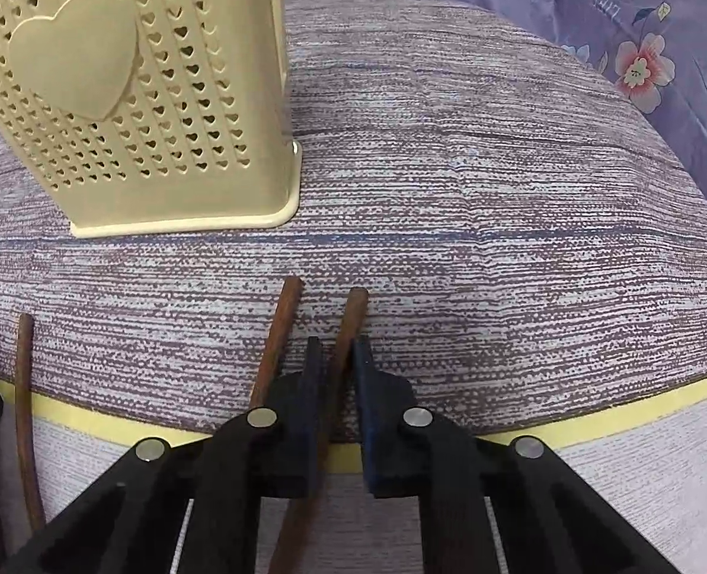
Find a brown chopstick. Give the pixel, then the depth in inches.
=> [350, 315], 5.3 in
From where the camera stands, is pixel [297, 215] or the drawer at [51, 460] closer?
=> I can't spot any drawer.
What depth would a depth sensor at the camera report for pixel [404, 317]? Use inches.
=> approx. 5.4 in
